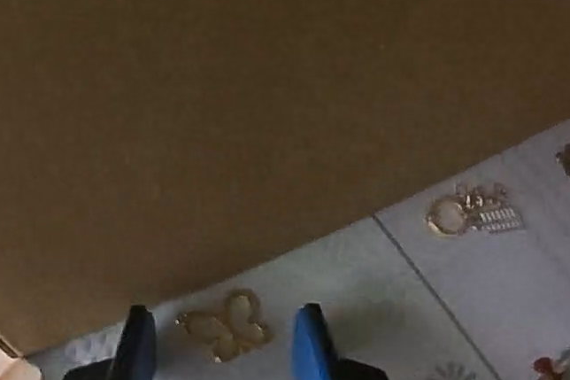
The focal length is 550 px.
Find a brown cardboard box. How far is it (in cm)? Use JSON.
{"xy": [125, 11], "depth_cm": 6.3}
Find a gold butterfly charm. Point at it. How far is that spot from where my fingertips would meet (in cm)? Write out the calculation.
Where the fingertips would meet: at (216, 335), depth: about 13.1 cm
Gold butterfly charm: at (233, 330), depth: about 13.0 cm
Ahead = object depth - fingertip depth = 13.0 - 13.1 = -0.1 cm
Right of the fingertips: about 0.4 cm
Down from the fingertips: about -0.1 cm
Distance = sqrt(ahead^2 + right^2 + down^2) = sqrt((-0.1)^2 + 0.4^2 + (-0.1)^2) = 0.4 cm
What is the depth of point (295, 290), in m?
0.136
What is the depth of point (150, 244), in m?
0.108
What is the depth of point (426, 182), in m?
0.146
